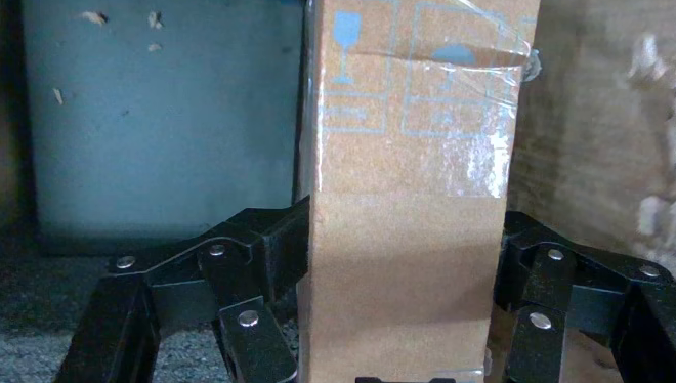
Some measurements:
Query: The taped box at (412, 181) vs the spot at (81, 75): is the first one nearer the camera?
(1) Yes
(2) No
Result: (1) Yes
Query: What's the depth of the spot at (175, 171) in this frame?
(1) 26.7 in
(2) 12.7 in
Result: (2) 12.7 in
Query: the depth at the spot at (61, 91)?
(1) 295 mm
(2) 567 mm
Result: (1) 295 mm
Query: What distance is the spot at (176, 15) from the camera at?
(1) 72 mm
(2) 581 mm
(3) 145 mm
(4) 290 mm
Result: (4) 290 mm
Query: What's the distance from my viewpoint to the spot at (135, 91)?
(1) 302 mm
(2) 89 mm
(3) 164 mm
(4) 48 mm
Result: (1) 302 mm
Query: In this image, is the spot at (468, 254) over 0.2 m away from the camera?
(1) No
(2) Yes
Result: (1) No
